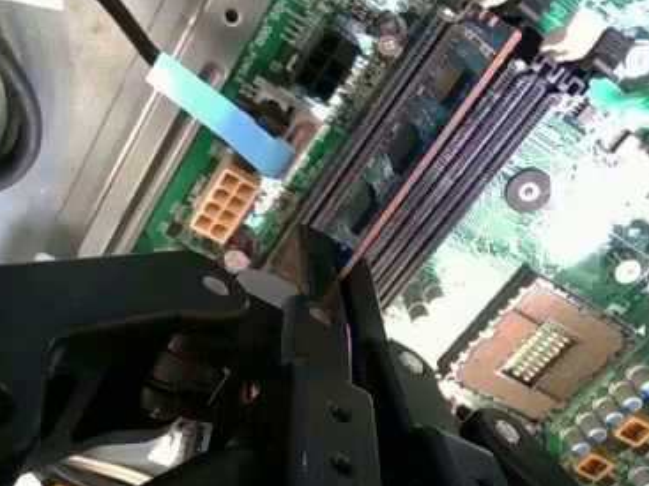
**What's the extra depth of pixel 453,322 beyond pixel 41,13 in mm? Just the number.**
33

**Depth to pixel 198,313, please. Use mm. Just the number.**
103

**How far is pixel 167,315 from me, looking through this camera in mm? Just the number.**
98

**how far away is pixel 282,161 from the camera in this shot
Use mm. Just the number.**
155

**From where the camera stands, is pixel 154,462 or pixel 497,121 closer?**
pixel 497,121

**need distance pixel 497,121 to pixel 41,13
Use mm. Just the number.**
113

